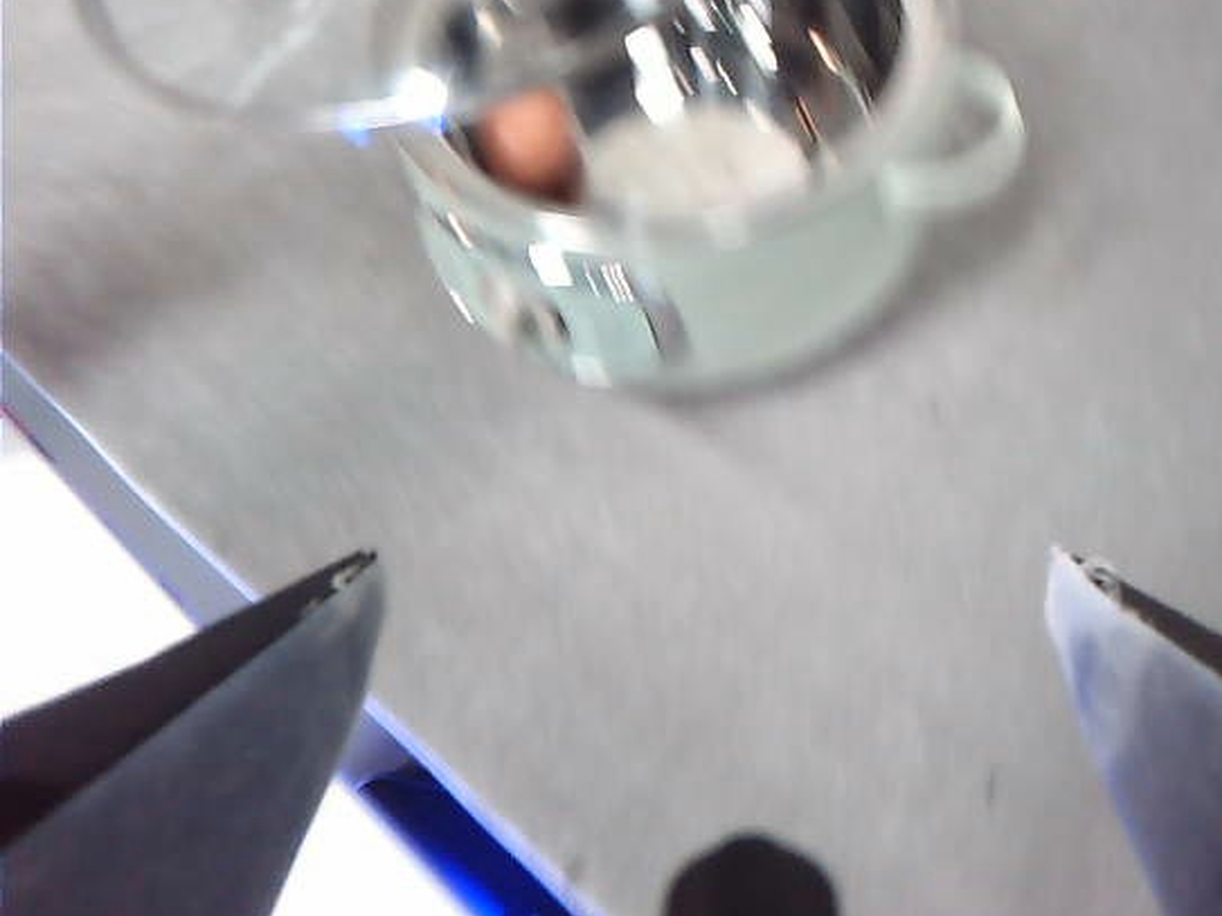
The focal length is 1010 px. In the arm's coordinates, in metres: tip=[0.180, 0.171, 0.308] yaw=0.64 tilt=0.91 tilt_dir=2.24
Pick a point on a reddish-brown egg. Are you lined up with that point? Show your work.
Reddish-brown egg: at (534, 140)
Spot straight below the gripper: (763, 848)
Gap right in the image ≈ -0.099 m
Gap up in the image ≈ 0.279 m
Image right, in the arm's axes = (cos(yaw), sin(yaw)) = (cos(0.64), sin(0.64)) = (0.802, 0.597)
Image up, in the arm's axes = (-sin(yaw), cos(yaw)) = (-0.597, 0.802)
Move = gap right · image right + gap up · image up = -0.099 · (0.802, 0.597) + 0.279 · (-0.597, 0.802) = (-0.246, 0.165) m
New position = tip + move = (0.180, 0.171) + (-0.246, 0.165) = (-0.066, 0.336) m
Distance to move = √((-0.246)² + 0.165²) = 0.296 m
Lined up (within 0.02 m)? 0.296 ≥ 0.02, so no
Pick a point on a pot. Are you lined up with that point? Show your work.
Pot: at (721, 275)
Spot straight below the gripper: (763, 848)
Gap right in the image ≈ -0.013 m
Gap up in the image ≈ 0.184 m
Image right, in the arm's axes = (cos(yaw), sin(yaw)) = (cos(0.64), sin(0.64)) = (0.802, 0.597)
Image up, in the arm's axes = (-sin(yaw), cos(yaw)) = (-0.597, 0.802)
Move = gap right · image right + gap up · image up = -0.013 · (0.802, 0.597) + 0.184 · (-0.597, 0.802) = (-0.120, 0.140) m
New position = tip + move = (0.180, 0.171) + (-0.120, 0.140) = (0.060, 0.311) m
Distance to move = √((-0.120)² + 0.140²) = 0.184 m
Lined up (within 0.02 m)? 0.184 ≥ 0.02, so no
